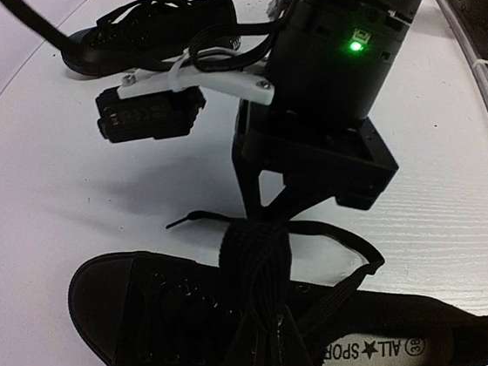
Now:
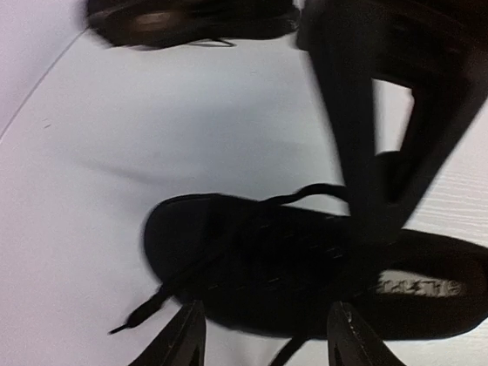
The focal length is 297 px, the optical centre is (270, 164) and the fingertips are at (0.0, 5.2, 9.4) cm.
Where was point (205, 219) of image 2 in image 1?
[129, 282]
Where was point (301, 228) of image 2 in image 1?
[229, 296]
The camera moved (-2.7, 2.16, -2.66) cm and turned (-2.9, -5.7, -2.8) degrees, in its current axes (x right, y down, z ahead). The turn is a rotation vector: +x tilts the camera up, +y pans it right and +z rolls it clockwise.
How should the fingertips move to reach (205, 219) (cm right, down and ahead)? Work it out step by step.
Same point in image 1: (129, 282)
Lens distortion: too large to triangulate
Estimated depth ≈ 18.5 cm
Right of the camera ≈ -4.2 cm
Down from the camera ≈ 3.5 cm
Offset = (right, down, depth) − fingertips = (-4.2, 3.5, 18.5) − (0.0, 5.2, 9.4) = (-4.2, -1.7, 9.1) cm
Between the fingers? no
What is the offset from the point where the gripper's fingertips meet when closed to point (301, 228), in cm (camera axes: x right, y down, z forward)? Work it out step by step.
Same point in image 1: (229, 296)
Lens distortion: too large to triangulate
Estimated depth ≈ 17.2 cm
Right of the camera = (x − centre x) × depth ÷ focal length = (301 − 270) × 17.2 ÷ 297 = 1.8 cm
Down from the camera = (y − centre y) × depth ÷ focal length = (228 − 164) × 17.2 ÷ 297 = 3.7 cm
Offset = (right, down, depth) − fingertips = (1.8, 3.7, 17.2) − (0.0, 5.2, 9.4) = (1.8, -1.5, 7.8) cm
Between the fingers? no
